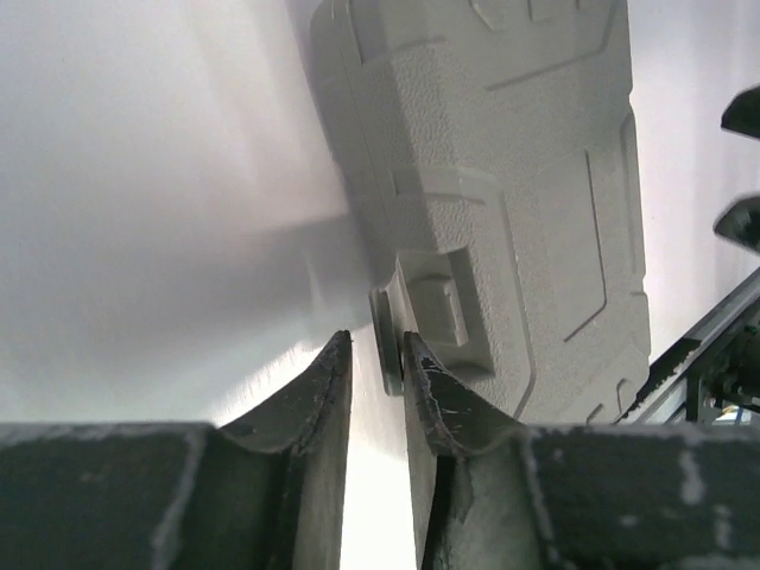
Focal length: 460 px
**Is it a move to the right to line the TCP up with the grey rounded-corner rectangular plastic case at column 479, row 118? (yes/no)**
yes

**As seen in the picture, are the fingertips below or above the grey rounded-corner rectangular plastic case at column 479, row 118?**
below

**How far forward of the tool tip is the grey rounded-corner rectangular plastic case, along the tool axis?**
1.5 inches

